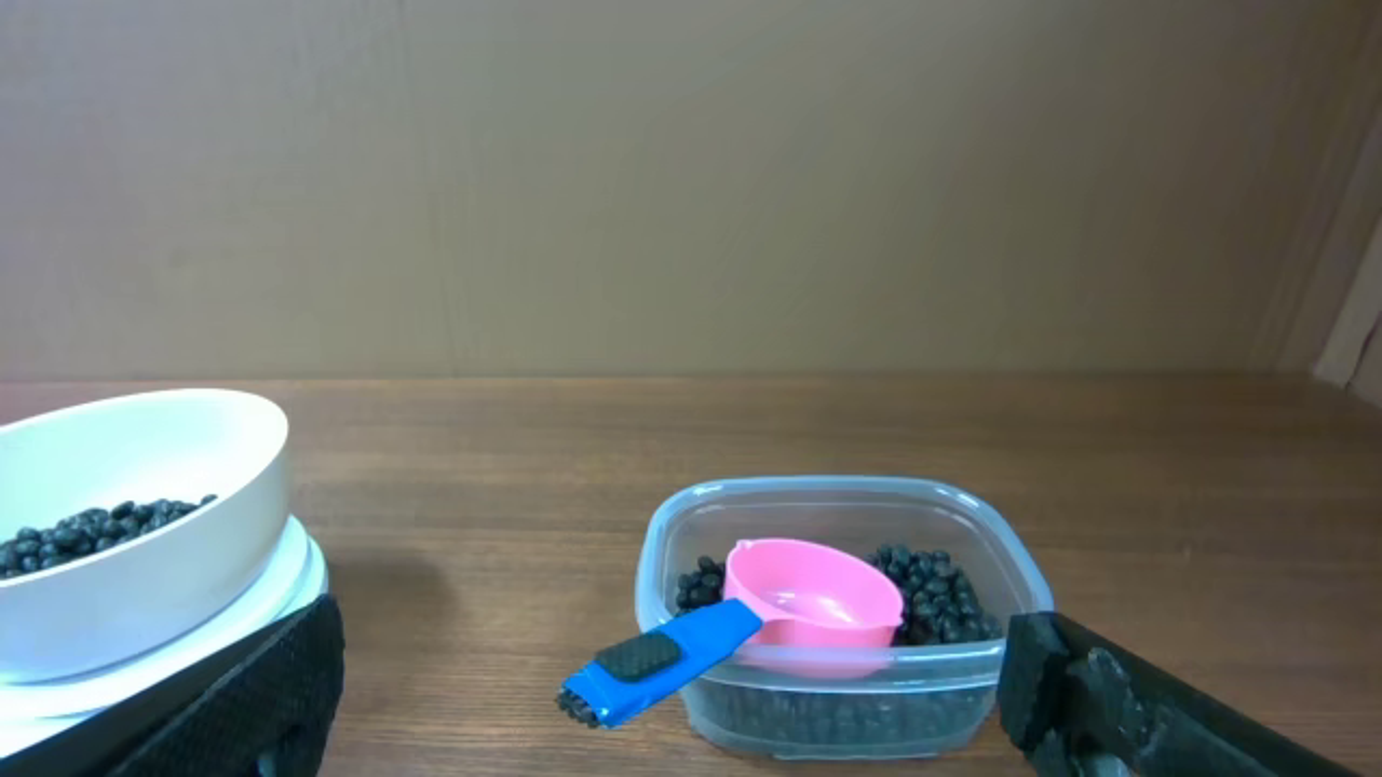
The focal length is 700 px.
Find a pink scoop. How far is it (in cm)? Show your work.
Pixel: (823, 601)
Edge pixels: (724, 593), (899, 593)
Span in the image = 899 − 724 = 175 px
Real span ≈ 7.6 cm
Distance from the camera = focal length × real span / span in the image = 700 × 7.6 / 175 = 30.4 cm
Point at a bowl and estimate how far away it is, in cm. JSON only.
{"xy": [184, 443], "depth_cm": 39.1}
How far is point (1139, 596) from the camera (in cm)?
36.9
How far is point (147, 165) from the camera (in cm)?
57.8
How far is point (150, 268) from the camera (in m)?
0.618
